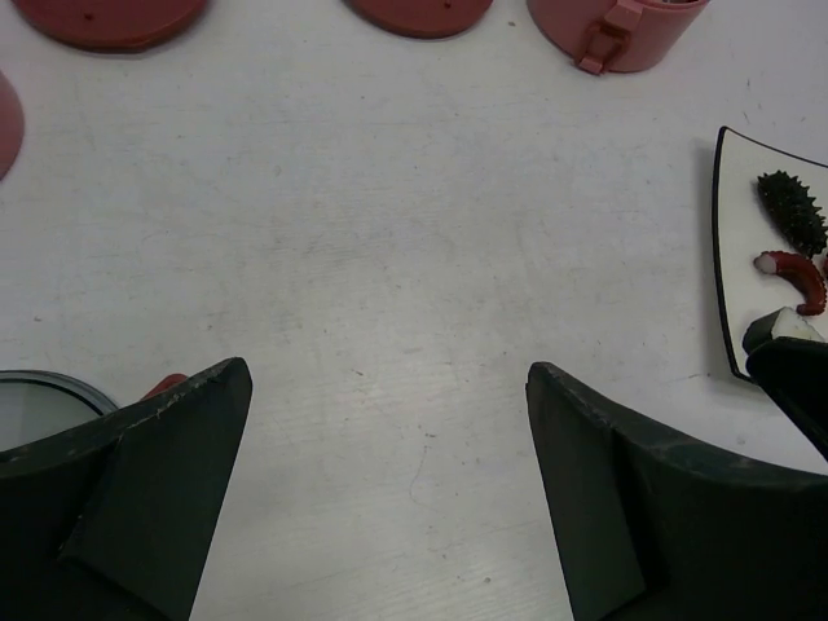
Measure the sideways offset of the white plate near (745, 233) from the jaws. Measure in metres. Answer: Roughly 0.272 m right.
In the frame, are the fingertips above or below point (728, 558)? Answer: In the frame, the fingertips are above point (728, 558).
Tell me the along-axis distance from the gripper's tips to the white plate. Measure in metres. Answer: Still 0.220 m.
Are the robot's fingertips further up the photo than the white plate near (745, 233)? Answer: No.
